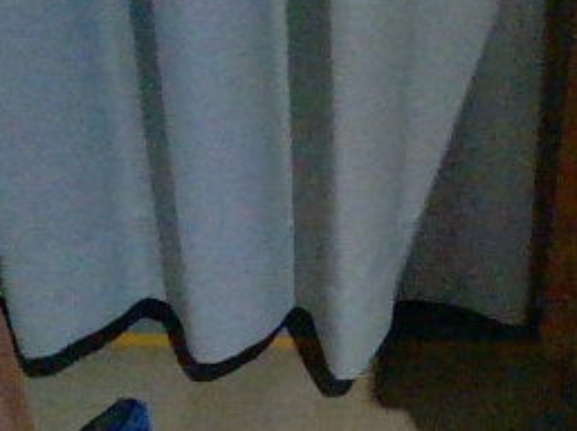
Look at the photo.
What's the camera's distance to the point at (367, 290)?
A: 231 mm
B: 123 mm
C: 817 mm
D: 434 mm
C
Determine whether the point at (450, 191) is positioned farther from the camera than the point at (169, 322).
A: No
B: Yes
A
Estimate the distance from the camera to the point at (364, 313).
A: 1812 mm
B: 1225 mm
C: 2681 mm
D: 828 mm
D
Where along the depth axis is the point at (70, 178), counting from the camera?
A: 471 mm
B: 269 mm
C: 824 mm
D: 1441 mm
C
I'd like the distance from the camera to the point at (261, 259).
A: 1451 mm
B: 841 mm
B
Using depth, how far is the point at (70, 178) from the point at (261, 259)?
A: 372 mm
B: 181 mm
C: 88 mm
B
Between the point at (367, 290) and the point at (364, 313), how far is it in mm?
25 mm
